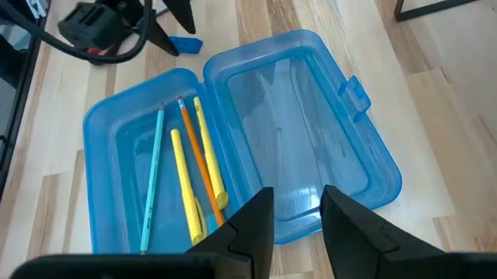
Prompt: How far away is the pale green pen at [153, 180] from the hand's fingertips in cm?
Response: 22.8 cm

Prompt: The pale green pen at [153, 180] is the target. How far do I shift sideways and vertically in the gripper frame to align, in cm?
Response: left 13.7 cm / down 7.4 cm

